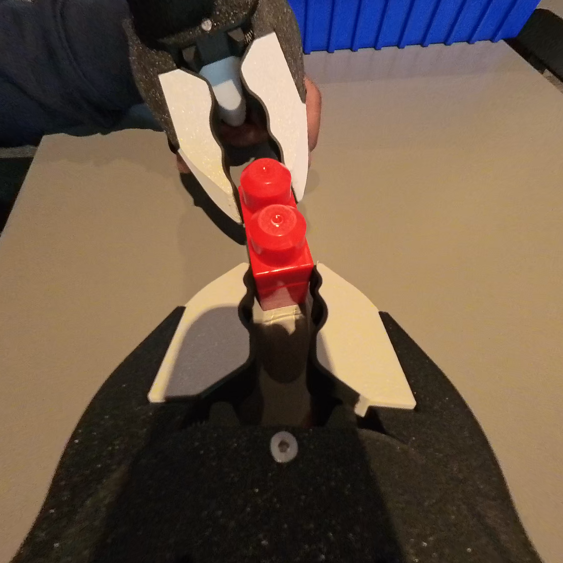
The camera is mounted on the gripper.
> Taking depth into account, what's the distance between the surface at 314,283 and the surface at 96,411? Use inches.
approx 3.6 in
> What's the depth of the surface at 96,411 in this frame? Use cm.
It's about 5.9 cm away.
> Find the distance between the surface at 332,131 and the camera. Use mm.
Roughly 251 mm from the viewpoint.
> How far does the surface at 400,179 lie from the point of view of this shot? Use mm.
Around 220 mm.
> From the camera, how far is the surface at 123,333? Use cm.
Somewhere near 16.4 cm.
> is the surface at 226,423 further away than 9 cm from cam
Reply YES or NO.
NO
